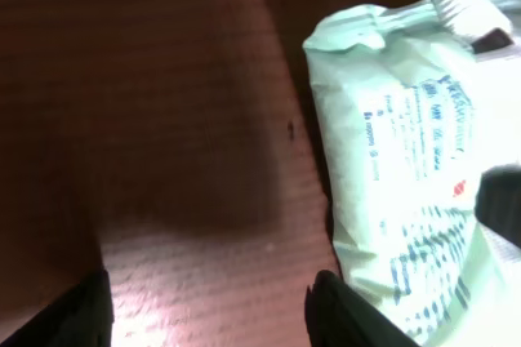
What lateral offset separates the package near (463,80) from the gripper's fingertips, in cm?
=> 5.4 cm to the right.
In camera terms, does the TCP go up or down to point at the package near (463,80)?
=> Up.
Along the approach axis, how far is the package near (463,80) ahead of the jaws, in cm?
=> 1.3 cm.
